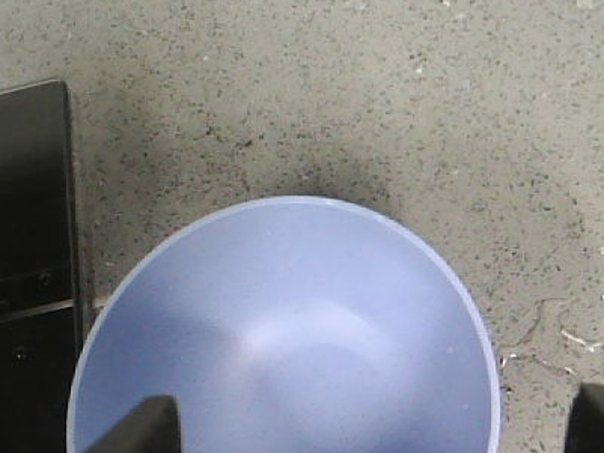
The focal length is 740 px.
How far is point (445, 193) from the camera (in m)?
0.344
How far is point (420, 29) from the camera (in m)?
0.378
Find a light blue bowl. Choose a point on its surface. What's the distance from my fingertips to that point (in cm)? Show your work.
Where the fingertips would meet: at (383, 443), depth ~ 11.7 cm
Light blue bowl: at (318, 345), depth ~ 32.0 cm
Forward = object depth - fingertip depth = 32.0 - 11.7 = 20.3 cm
Right of the fingertips ~ -2.7 cm
Down from the fingertips ~ 1.3 cm
Total distance = sqrt(forward**2 + right**2 + down**2) = sqrt(20.3**2 + (-2.7)**2 + 1.3**2) = 20.5 cm
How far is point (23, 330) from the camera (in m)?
0.344
